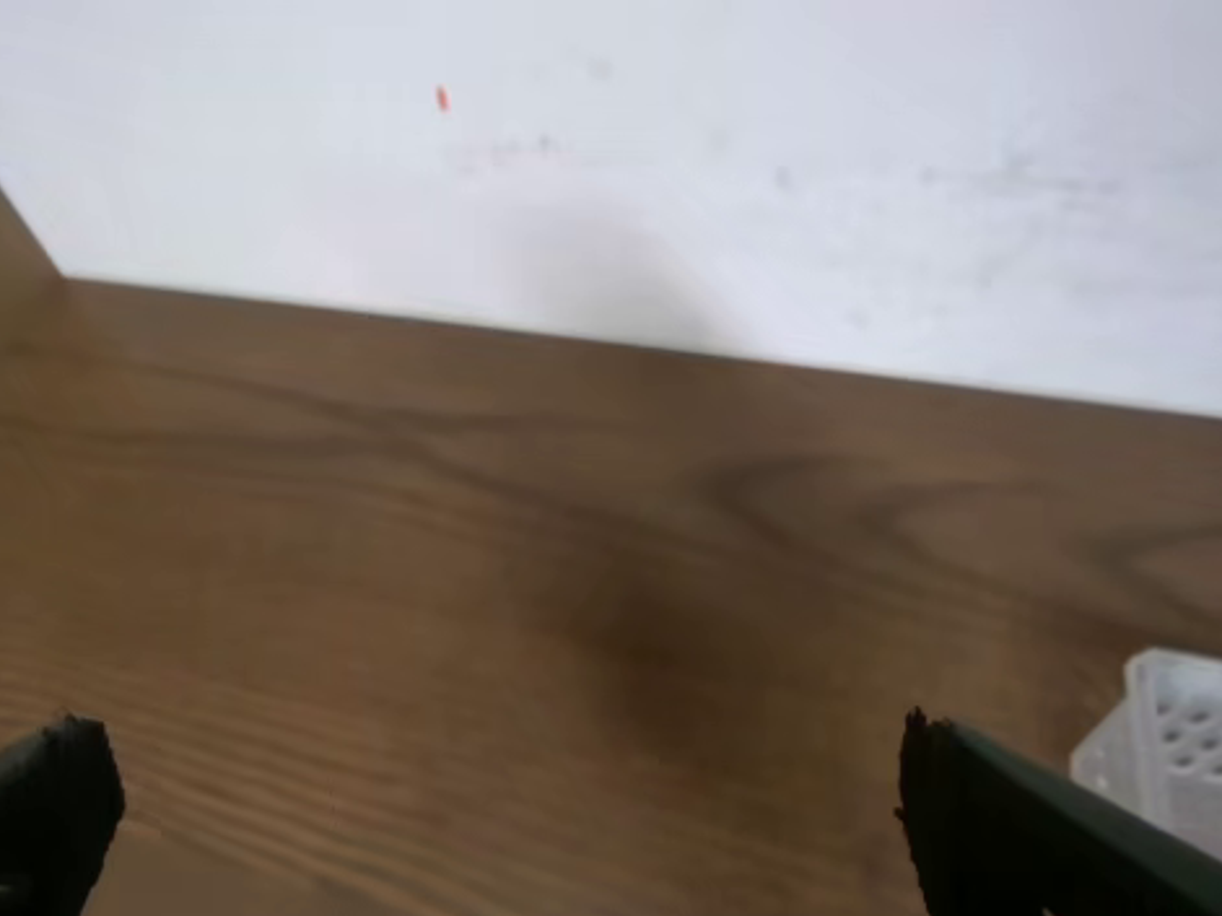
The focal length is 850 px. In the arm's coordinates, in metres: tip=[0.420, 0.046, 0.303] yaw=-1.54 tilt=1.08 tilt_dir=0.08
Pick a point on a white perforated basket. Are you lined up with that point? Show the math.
White perforated basket: pixel (1199, 753)
Going straight down, the gripper lands: below the image
Error right in the image: about 0.259 m
Error up in the image: about 0.077 m
Image right, in the arm's axes = (cos(yaw), sin(yaw)) = (cos(-1.54), sin(-1.54)) = (0.031, -1.000)
Image up, in the arm's axes = (-sin(yaw), cos(yaw)) = (1.000, 0.031)
Move = error right * image right + error up * image up = 0.259 * (0.031, -1.000) + 0.077 * (1.000, 0.031) = (0.085, -0.257) m
Goal = tip + move = (0.420, 0.046) + (0.085, -0.257) = (0.505, -0.211) m
Distance to move = sqrt(0.085^2 + (-0.257)^2) = 0.271 m
Lined up (within 0.02 m)? 0.271 >= 0.02, so no
